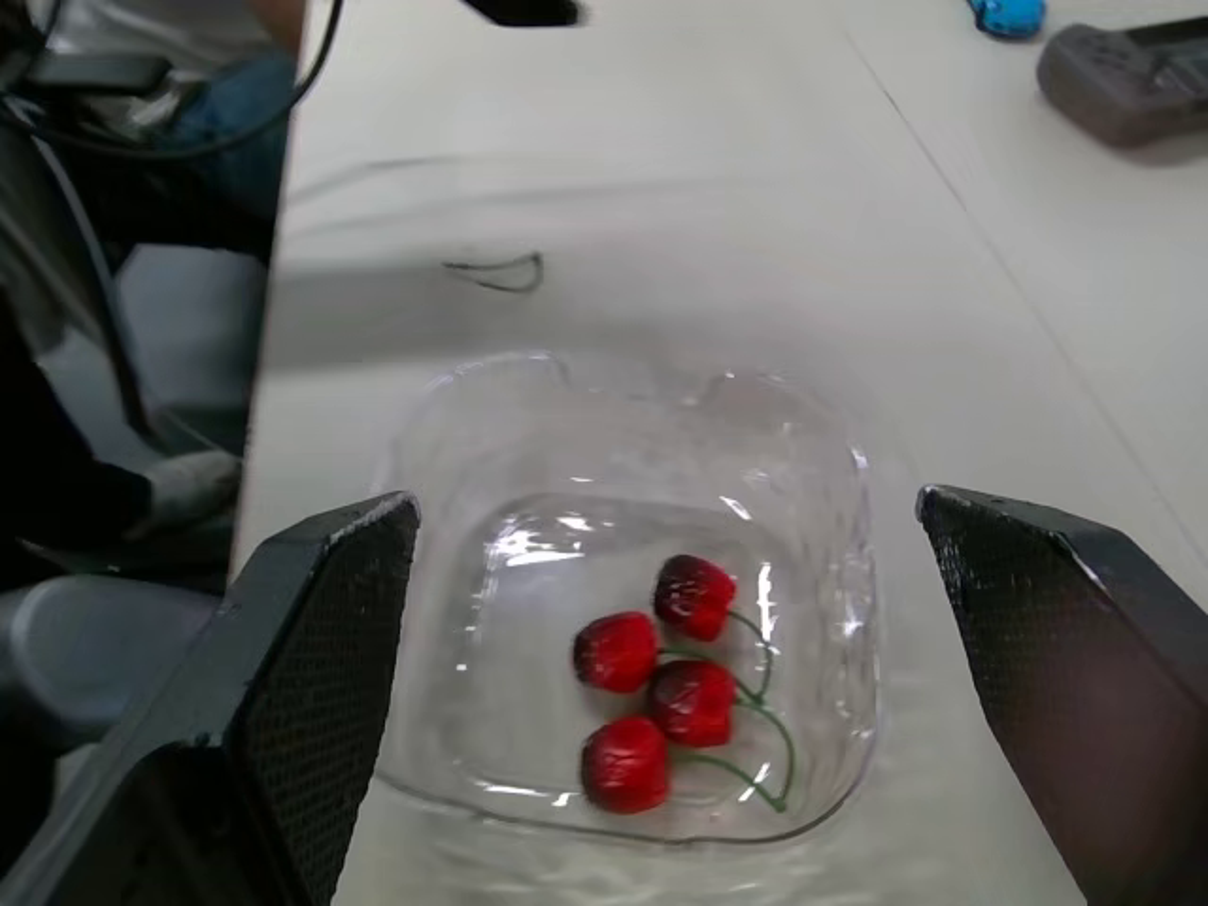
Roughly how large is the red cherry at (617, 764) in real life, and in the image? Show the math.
Actual size: about 2.8 cm
Opposite edges: (581, 767), (668, 762)
Apparent size = sqrt((668 - 581)^2 + (767 - 762)^2) = 87 px
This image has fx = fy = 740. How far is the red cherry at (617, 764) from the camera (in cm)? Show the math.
Depth = focal length * actual size / apparent size = 740 * 2.8 / 87 = 23.8 cm
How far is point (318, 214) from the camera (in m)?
0.417
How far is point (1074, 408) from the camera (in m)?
0.335
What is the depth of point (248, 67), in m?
0.871
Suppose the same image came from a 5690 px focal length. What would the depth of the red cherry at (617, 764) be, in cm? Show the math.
Depth = focal length * actual size / apparent size = 5690 * 2.8 / 87 = 183.1 cm
